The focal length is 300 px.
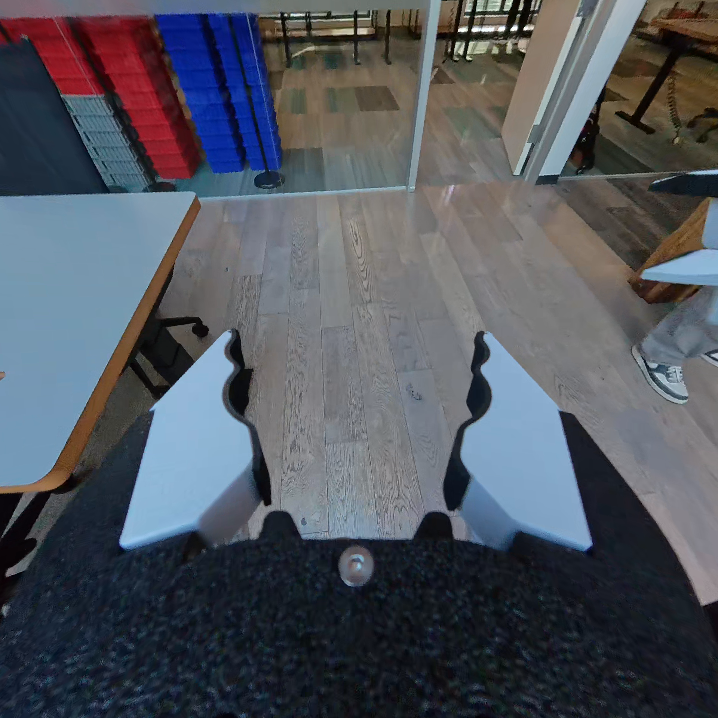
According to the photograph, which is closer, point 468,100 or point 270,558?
point 270,558

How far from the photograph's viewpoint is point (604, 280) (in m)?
1.727

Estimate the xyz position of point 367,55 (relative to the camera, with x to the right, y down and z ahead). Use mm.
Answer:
(131, -4966, 4923)

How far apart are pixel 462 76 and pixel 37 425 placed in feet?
19.090

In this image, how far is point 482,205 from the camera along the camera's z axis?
2.206 m

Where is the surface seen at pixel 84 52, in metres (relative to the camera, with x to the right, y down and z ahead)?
(-1.672, -1.868, 1.836)

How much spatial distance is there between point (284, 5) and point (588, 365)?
2.382 m

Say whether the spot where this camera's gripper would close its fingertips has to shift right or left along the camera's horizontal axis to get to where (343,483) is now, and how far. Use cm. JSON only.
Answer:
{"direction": "left", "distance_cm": 5.6}

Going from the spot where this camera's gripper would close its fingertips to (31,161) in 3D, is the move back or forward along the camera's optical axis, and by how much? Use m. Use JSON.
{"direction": "forward", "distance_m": 0.808}

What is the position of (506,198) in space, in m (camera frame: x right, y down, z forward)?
(1.114, -1.210, 2.269)

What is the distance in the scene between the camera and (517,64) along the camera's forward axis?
4.521 m

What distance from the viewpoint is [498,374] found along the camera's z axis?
0.101 meters

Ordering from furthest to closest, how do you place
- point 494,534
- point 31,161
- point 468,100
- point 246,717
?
point 468,100
point 31,161
point 494,534
point 246,717

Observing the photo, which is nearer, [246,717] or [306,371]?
[246,717]

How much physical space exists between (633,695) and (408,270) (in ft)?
6.073

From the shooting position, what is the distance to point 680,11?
3654 mm

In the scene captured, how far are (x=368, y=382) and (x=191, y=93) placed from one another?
246.9 cm

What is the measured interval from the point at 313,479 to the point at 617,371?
1.420 metres

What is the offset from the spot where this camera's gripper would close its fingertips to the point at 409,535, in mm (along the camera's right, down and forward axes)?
(168, 600, 846)

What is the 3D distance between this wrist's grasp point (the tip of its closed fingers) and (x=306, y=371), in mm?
1249

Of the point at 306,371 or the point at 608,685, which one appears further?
the point at 306,371

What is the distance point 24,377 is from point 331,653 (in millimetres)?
678

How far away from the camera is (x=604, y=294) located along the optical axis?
165.9cm

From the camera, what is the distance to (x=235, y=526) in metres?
0.067

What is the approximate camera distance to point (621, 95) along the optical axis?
3693 mm

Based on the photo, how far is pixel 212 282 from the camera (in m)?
1.731

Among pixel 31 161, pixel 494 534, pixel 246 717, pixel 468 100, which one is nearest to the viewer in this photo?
pixel 246 717
